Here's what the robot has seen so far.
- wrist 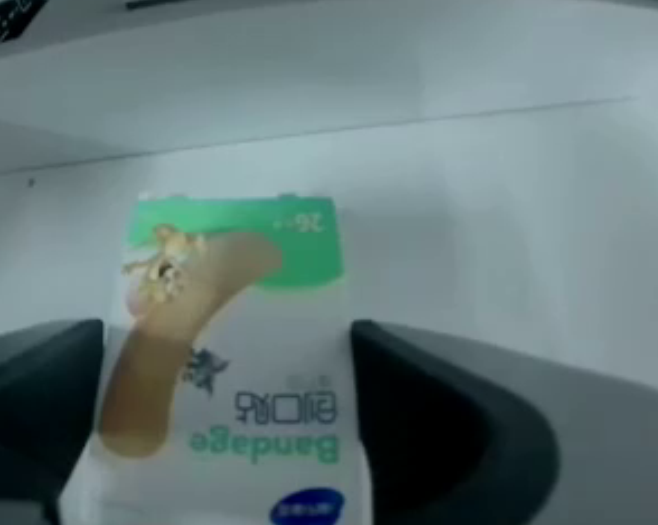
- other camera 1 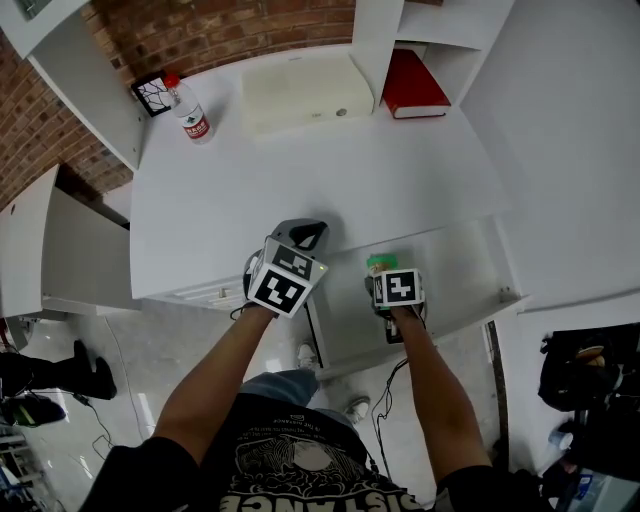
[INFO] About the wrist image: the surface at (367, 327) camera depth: 98 mm
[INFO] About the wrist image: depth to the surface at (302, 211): 107 mm
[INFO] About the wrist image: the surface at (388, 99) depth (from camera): 160 mm
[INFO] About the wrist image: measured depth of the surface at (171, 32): 95 mm
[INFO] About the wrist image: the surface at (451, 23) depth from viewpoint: 126 mm
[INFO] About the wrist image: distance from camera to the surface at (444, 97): 169 mm
